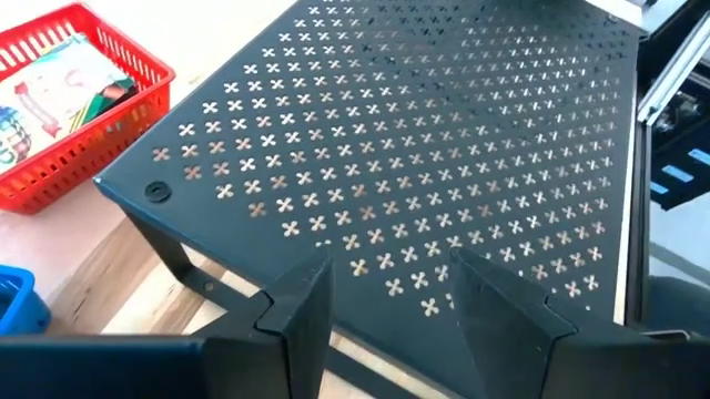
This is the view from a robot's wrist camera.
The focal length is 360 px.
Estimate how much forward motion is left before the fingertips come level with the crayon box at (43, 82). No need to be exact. Roughly 0.17 m.
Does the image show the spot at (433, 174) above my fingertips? Yes.
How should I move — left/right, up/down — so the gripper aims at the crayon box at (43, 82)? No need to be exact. 0.24 m to the left, 0.05 m up.
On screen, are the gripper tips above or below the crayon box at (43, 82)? Below.
